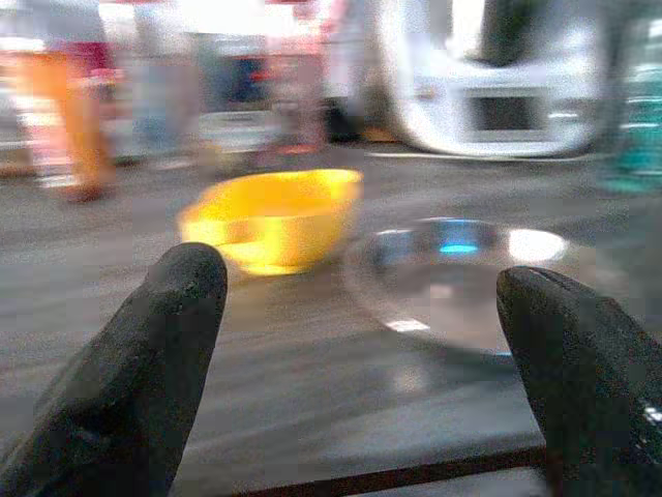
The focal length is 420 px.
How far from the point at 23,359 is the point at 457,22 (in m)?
0.629

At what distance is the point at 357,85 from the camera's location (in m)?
0.693

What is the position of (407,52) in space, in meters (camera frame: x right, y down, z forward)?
(0.099, -0.280, 0.585)

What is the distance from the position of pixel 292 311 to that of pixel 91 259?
183 mm

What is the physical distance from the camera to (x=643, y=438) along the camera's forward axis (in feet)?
0.188

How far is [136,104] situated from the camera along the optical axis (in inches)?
20.87

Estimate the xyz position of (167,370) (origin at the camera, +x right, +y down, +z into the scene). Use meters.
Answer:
(-0.028, 0.019, 0.067)

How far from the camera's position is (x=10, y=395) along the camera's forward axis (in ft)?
0.673

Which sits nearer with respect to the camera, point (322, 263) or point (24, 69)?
point (322, 263)

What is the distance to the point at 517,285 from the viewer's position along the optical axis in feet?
0.303

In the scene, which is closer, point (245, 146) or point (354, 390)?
point (354, 390)

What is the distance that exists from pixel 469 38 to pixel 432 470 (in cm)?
58.5

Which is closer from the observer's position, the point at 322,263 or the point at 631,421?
the point at 631,421

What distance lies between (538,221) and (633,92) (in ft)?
0.640

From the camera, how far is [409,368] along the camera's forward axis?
0.221 metres

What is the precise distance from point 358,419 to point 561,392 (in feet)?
0.435

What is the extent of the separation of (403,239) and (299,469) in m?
0.178

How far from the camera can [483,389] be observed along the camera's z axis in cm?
20.9

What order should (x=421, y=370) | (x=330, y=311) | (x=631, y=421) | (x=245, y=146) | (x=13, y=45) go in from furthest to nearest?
(x=245, y=146) → (x=13, y=45) → (x=330, y=311) → (x=421, y=370) → (x=631, y=421)

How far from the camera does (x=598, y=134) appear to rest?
1.885ft

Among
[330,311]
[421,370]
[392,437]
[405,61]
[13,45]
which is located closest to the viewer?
[392,437]

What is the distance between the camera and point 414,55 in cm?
58.5

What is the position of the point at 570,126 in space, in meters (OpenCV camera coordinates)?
(0.321, -0.169, 0.567)
